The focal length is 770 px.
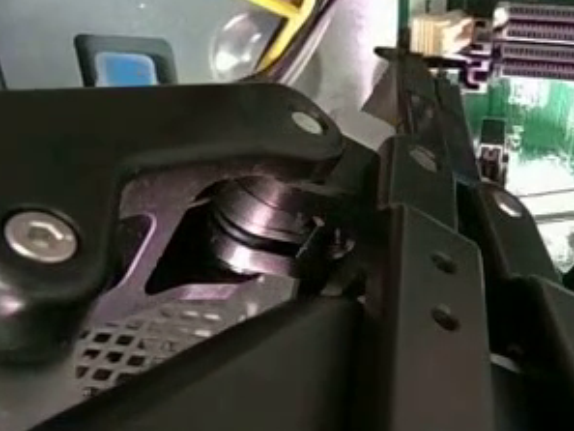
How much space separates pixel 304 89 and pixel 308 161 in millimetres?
76

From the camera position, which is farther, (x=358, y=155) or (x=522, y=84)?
(x=522, y=84)

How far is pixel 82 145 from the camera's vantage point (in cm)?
9.2

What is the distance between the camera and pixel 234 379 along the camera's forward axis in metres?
0.075

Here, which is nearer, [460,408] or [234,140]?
[460,408]

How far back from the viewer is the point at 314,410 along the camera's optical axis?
7.6 cm

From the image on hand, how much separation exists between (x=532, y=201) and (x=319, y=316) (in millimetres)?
101

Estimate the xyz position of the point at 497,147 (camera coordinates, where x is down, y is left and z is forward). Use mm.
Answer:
(-15, -48, 170)

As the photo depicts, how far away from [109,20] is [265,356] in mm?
135

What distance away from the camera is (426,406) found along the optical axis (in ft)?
0.241

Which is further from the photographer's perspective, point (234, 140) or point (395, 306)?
point (234, 140)

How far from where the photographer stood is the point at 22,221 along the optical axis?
7.8cm

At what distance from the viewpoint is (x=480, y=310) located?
0.093 meters

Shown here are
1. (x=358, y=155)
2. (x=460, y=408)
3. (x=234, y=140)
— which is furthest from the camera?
(x=358, y=155)

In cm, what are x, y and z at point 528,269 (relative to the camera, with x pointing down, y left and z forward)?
(0.8, -3.7, 11.5)

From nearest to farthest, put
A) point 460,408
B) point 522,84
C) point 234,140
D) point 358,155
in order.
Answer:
point 460,408 < point 234,140 < point 358,155 < point 522,84

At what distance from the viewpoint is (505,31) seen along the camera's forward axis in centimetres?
15.0

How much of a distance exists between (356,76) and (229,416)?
124 mm

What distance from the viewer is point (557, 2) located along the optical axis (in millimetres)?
147

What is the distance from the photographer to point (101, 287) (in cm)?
7.8

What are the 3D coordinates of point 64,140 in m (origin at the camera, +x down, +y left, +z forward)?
(-0.009, 0.026, 0.092)
